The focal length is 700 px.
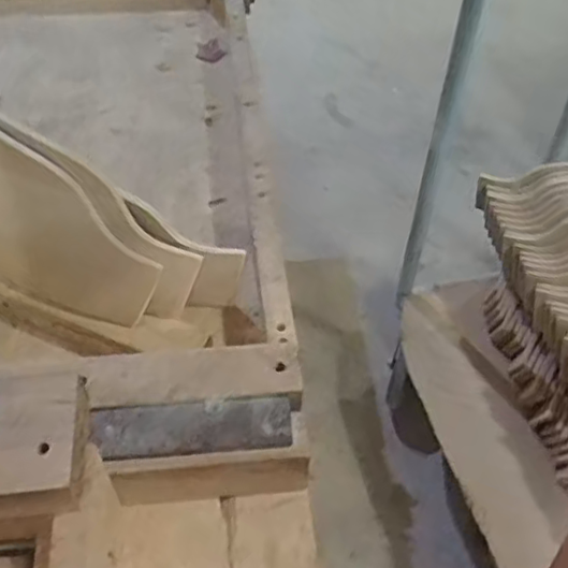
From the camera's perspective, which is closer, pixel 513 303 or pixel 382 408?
pixel 513 303

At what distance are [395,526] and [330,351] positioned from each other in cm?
51.5

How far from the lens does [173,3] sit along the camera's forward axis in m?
1.426

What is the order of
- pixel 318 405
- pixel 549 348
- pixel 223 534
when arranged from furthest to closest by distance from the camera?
pixel 318 405 → pixel 549 348 → pixel 223 534

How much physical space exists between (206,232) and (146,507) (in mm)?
379

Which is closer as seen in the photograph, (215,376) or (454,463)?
(215,376)

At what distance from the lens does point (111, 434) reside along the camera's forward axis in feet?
2.157

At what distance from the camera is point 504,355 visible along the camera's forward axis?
146.1 centimetres

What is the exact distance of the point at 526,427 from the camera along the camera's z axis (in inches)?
53.68

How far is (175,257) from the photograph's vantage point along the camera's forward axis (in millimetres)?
770

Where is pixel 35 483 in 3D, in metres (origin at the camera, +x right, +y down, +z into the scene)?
(-0.183, 0.147, 0.519)

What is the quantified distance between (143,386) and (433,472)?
1.139 m

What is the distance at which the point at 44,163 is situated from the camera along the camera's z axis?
719mm

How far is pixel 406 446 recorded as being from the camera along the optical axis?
5.558ft

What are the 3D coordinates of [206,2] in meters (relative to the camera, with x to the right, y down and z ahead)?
(-0.154, -0.560, 1.384)

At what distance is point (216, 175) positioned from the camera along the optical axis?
1.004 metres

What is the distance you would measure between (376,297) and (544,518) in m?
0.825

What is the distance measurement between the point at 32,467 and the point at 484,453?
1064 mm

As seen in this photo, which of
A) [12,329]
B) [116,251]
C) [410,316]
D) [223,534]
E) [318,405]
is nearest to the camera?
[223,534]

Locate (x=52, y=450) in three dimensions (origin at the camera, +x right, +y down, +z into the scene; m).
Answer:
(-0.177, 0.127, 0.535)

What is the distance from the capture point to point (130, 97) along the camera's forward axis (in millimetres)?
1136

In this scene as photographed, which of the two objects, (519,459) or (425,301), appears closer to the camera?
(519,459)

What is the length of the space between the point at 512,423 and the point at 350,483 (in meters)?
0.395
